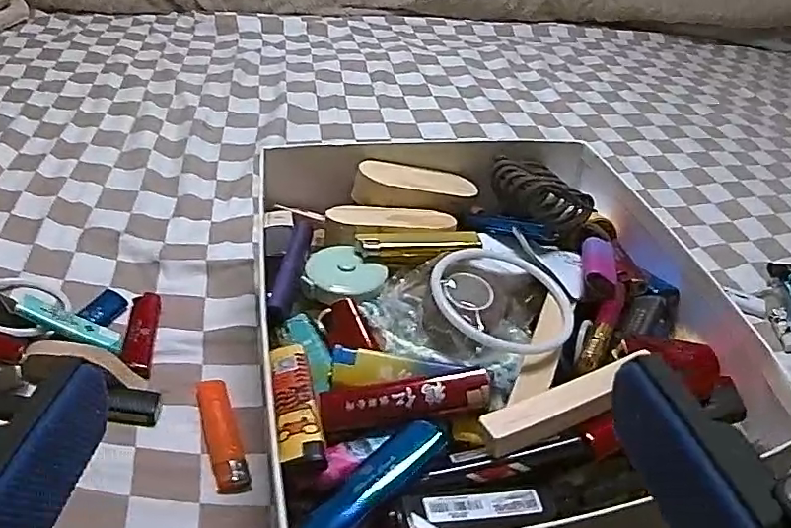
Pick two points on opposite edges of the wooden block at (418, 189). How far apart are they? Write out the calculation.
Actual size ≈ 8.8 cm
Edges: (354, 179), (474, 199)
Size in pixels = √((474 − 354)² + (199 − 179)²) = 122 px
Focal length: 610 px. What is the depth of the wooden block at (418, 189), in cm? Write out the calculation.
Depth = focal length × actual size / size in pixels = 610 × 8.8 / 122 = 44.0 cm
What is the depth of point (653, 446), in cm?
8.9
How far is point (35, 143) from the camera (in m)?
0.620
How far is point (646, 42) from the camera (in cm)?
110.8
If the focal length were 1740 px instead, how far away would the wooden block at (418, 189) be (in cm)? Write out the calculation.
Depth = focal length × actual size / size in pixels = 1740 × 8.8 / 122 = 125.5 cm
